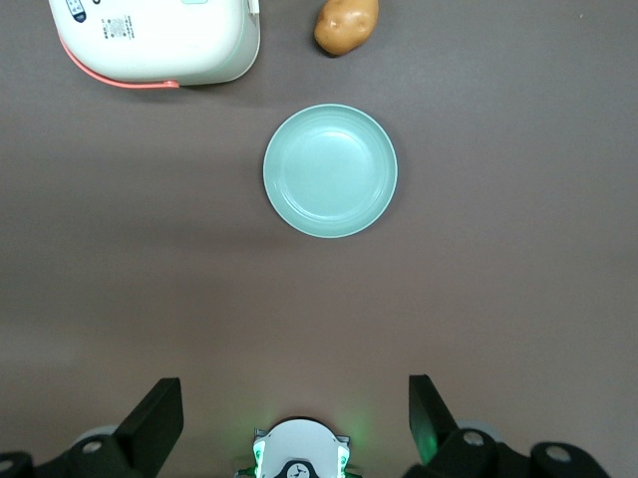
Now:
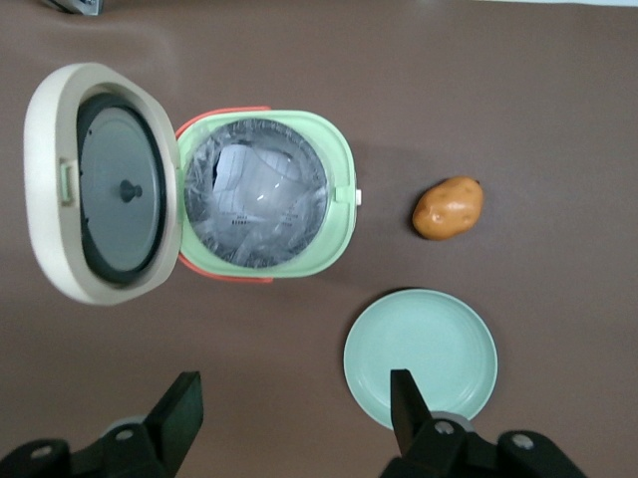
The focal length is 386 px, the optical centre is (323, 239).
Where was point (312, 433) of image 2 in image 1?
[246, 251]
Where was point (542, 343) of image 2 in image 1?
[437, 148]
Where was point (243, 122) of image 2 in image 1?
out of view
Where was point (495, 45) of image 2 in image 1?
out of view
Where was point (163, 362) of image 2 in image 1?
[99, 203]
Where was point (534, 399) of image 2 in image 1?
[431, 199]
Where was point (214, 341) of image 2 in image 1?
[144, 177]
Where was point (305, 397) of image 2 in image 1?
[235, 220]
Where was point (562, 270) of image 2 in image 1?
[454, 78]
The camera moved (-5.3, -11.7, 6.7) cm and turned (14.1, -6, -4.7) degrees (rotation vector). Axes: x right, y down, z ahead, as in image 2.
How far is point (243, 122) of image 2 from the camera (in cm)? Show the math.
Same point in image 1: out of view, so can't triangulate
Depth by eye ≈ 35.4 cm
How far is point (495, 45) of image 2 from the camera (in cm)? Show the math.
Same point in image 1: out of view, so can't triangulate
Depth by eye ≈ 49.3 cm
